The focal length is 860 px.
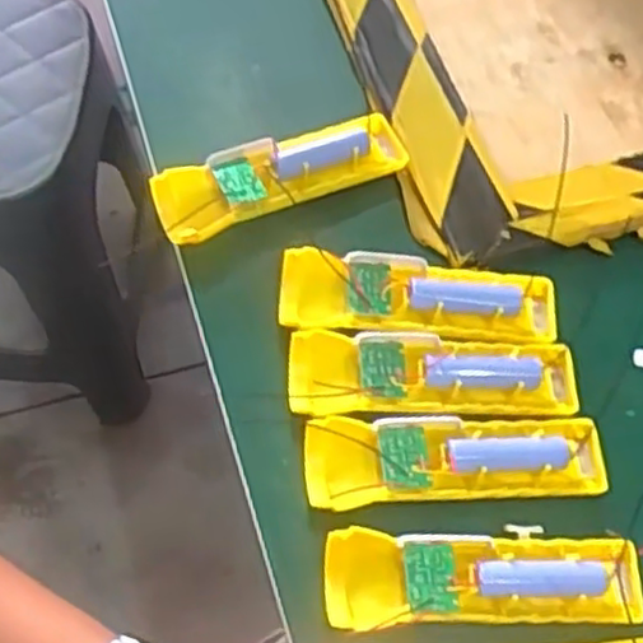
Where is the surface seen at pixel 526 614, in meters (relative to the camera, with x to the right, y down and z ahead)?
(0.106, 0.152, 0.447)

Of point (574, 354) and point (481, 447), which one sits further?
point (574, 354)

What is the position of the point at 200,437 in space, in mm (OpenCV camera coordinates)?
(-177, 170, 1240)

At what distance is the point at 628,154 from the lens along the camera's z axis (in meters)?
0.599

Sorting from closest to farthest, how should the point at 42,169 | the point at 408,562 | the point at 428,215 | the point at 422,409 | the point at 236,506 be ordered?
the point at 408,562
the point at 422,409
the point at 428,215
the point at 42,169
the point at 236,506

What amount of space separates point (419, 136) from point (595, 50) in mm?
157

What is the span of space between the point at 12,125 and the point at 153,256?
1.682ft

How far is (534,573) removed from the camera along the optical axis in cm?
44.7

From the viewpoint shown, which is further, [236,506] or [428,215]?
[236,506]

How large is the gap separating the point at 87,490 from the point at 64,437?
0.289ft

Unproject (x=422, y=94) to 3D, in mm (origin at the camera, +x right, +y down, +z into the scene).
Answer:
(67, -153, 606)

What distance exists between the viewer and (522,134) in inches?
23.65

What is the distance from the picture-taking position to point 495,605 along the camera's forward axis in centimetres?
44.5

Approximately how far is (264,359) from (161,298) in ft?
3.070

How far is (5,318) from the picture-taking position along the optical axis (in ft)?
4.263

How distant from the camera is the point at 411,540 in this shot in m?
0.448

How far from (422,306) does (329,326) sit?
0.186 ft

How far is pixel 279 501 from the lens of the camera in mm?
484

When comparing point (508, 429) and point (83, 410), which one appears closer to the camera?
point (508, 429)

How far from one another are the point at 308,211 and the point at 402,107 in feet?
0.317

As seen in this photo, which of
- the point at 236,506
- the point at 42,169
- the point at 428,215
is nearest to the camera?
the point at 428,215

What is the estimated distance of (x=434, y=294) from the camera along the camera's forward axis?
520mm

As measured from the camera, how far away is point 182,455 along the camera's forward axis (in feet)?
4.050
